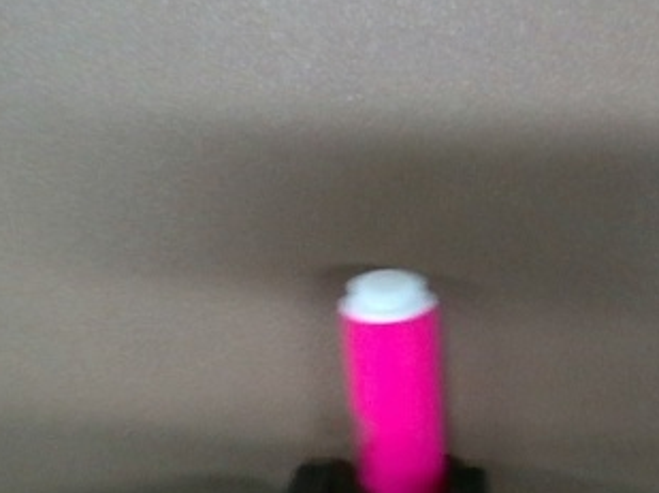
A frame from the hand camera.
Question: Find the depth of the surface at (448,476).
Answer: 0.154 metres

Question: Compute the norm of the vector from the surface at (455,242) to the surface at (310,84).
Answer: 0.038 metres

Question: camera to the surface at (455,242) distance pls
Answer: 0.149 metres

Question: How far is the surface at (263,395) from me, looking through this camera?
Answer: 0.162 metres

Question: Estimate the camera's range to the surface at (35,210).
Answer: 0.158 metres

